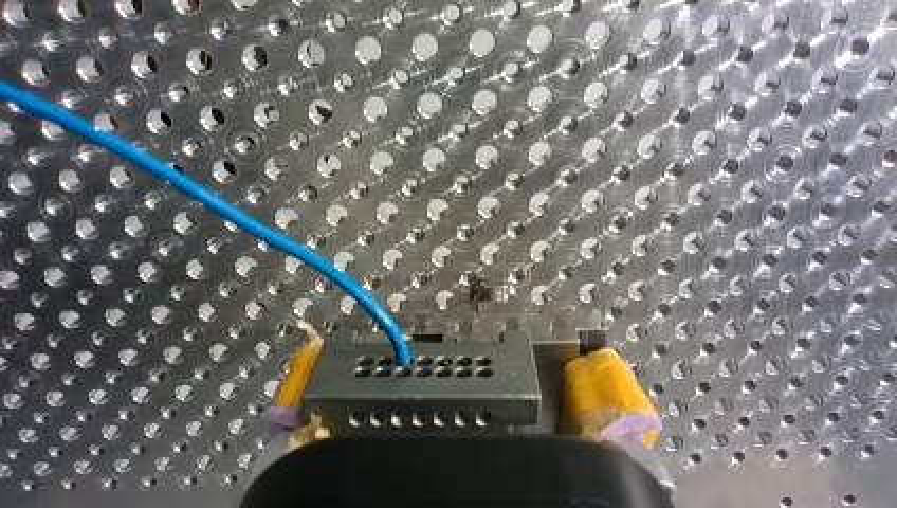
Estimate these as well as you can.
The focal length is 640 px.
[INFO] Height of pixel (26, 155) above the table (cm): 0.0
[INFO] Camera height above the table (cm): 23.7
